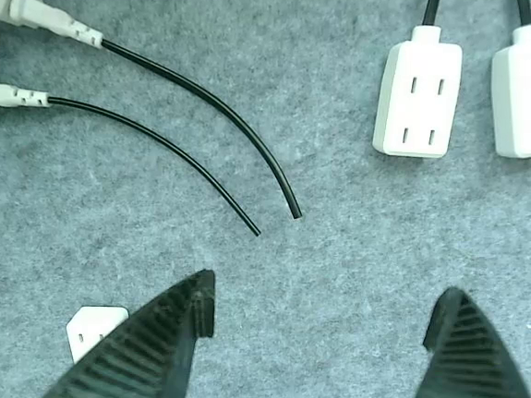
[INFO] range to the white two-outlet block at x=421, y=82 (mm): 183
